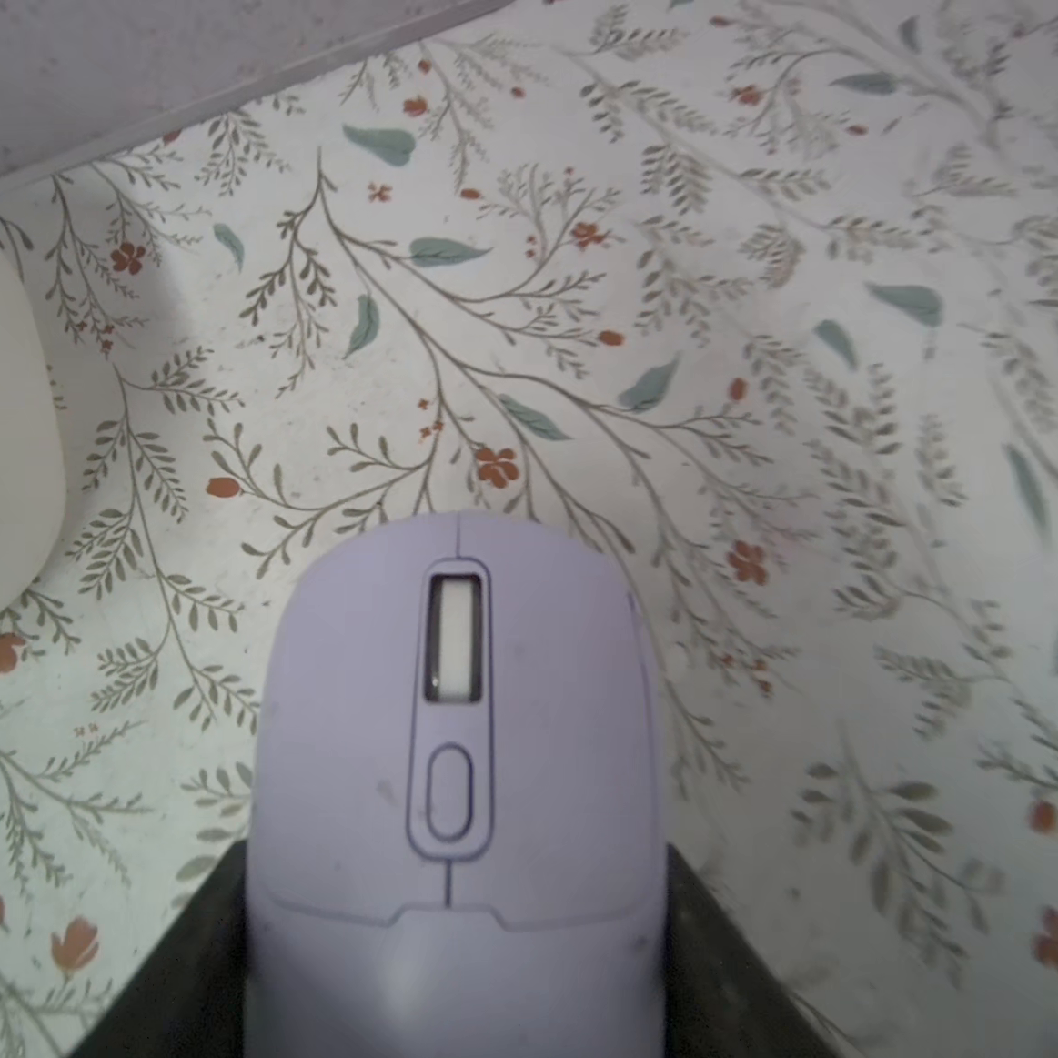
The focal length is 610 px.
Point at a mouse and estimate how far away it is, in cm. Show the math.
Position in the image: (458, 821)
Edges: (253, 801), (662, 801)
Span in pixels = 662 - 253 = 409 px
True span: about 5.5 cm
Depth = focal length * true span / span in pixels = 610 * 5.5 / 409 = 8.2 cm
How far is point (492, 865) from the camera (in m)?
0.074
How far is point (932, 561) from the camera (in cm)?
21.3
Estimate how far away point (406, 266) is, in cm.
24.3
